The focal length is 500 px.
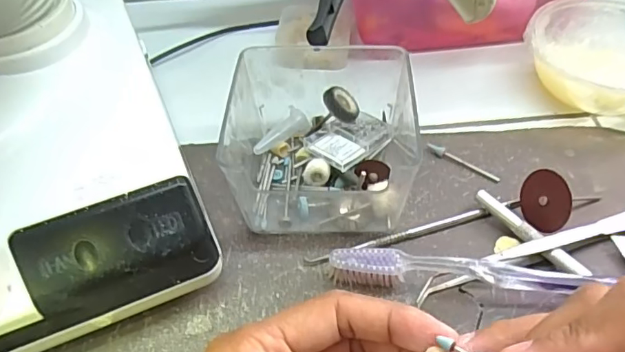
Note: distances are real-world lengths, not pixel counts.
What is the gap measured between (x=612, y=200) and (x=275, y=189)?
7.63 inches

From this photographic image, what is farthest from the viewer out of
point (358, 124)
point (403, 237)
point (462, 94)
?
point (462, 94)

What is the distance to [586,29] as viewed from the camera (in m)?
0.329

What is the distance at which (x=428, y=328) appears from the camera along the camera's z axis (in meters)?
0.172

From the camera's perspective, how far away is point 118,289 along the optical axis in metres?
0.216

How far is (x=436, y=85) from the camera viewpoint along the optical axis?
1.162 feet

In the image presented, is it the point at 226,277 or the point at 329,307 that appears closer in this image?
the point at 329,307

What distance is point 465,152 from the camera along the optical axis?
31.1 centimetres

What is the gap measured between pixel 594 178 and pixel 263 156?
19.9 centimetres

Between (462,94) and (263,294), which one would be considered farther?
(462,94)

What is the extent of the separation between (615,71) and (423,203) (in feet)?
0.496

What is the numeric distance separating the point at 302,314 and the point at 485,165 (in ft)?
0.564

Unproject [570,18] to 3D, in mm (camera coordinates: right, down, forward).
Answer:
(177, -107, 337)

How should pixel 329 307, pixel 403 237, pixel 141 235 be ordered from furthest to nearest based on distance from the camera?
pixel 403 237 > pixel 141 235 > pixel 329 307

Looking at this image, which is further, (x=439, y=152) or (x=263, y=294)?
(x=439, y=152)

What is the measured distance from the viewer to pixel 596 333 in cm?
13.8

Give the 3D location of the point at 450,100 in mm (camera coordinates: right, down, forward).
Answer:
(97, -53, 349)

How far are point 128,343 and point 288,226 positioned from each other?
9.7 centimetres

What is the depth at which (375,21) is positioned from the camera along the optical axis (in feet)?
1.254

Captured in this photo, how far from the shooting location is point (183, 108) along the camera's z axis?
1.158ft

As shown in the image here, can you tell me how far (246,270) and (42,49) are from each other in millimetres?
153

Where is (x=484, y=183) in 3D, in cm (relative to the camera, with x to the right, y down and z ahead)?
(10.3, 0.5, 29.6)

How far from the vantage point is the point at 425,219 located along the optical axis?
0.925 ft
